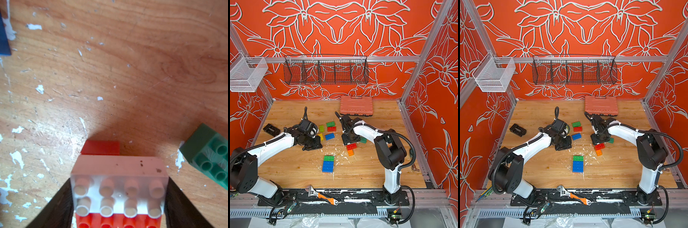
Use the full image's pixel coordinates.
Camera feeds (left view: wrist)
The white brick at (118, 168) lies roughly 1.9 cm from the fingertips.
